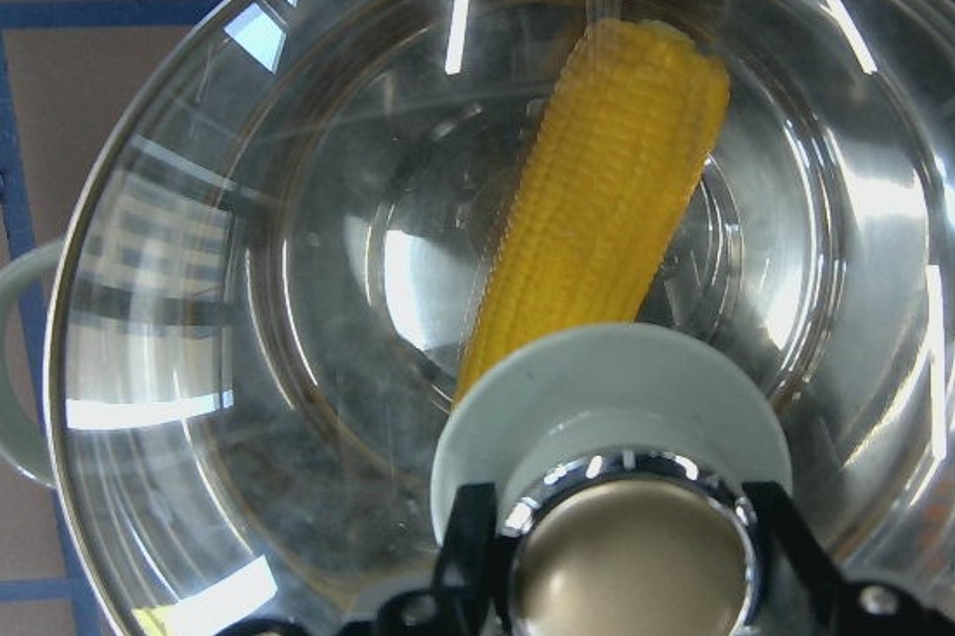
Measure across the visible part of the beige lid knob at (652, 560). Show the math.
Real span: about 3.8 cm
Edges: (519, 560), (756, 560)
Span in the image = 756 - 519 = 237 px
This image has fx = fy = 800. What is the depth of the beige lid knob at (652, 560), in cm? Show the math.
Depth = focal length * real span / span in the image = 800 * 3.8 / 237 = 12.8 cm
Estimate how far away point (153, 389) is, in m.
0.191
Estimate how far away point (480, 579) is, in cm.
12.3
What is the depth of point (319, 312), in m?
0.254
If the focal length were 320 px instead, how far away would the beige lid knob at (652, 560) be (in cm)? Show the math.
Depth = focal length * real span / span in the image = 320 * 3.8 / 237 = 5.1 cm
